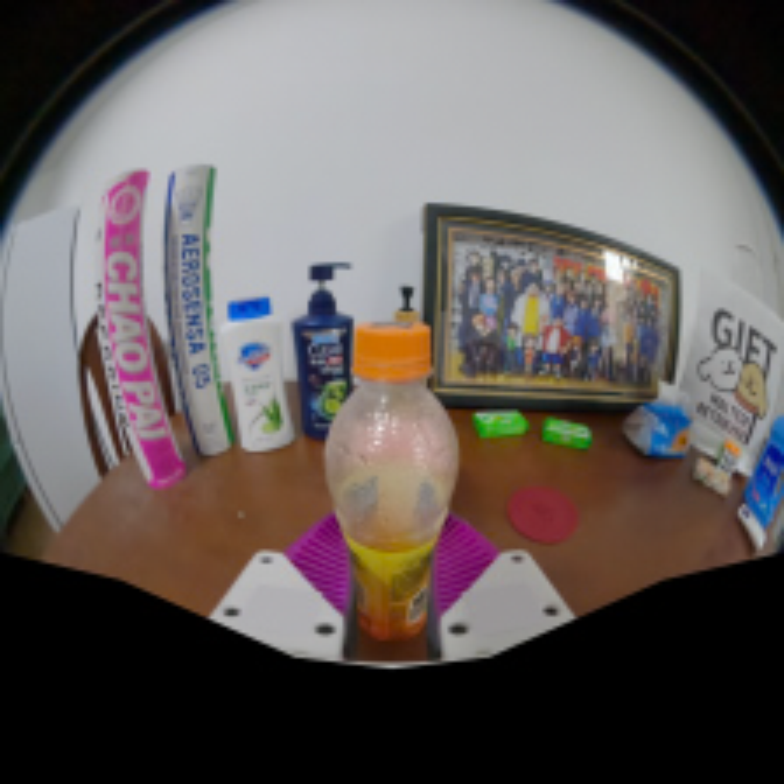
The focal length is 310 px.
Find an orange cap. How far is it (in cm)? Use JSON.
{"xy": [393, 348], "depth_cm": 8.7}
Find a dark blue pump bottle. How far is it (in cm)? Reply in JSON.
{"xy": [323, 351], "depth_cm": 38.2}
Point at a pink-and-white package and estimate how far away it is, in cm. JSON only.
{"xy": [141, 323], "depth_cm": 24.4}
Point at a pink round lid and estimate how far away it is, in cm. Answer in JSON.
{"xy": [544, 512], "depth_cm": 29.7}
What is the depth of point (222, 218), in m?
0.495
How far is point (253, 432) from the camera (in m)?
0.382
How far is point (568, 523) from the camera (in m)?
0.275
